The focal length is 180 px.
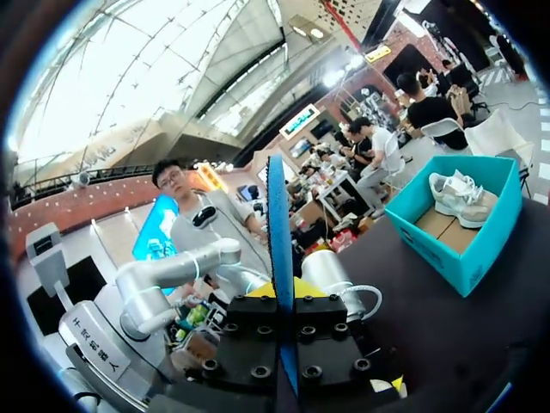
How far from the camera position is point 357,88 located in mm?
4788

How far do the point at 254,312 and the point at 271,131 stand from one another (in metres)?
7.976

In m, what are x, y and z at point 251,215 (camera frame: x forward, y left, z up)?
(1.147, 0.232, -0.025)

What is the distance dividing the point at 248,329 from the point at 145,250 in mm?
1951

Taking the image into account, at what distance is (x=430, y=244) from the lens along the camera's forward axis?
11.58 inches

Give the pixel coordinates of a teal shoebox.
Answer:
(464,249)

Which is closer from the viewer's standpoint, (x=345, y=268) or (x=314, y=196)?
(x=345, y=268)

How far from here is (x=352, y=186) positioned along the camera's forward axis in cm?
244.7

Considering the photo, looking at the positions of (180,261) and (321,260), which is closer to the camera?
(321,260)

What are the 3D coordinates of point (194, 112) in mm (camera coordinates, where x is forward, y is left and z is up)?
(4615, 2980, 3185)

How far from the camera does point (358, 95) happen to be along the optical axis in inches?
194.11

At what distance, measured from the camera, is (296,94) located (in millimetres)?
6215

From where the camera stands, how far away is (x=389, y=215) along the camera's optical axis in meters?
0.504

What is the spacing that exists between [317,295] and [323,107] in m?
7.365

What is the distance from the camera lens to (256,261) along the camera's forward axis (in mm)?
966

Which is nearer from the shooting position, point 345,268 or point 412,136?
point 345,268

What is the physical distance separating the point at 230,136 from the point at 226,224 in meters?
6.777

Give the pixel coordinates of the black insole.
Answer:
[279,216]

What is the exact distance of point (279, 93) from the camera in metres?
5.746
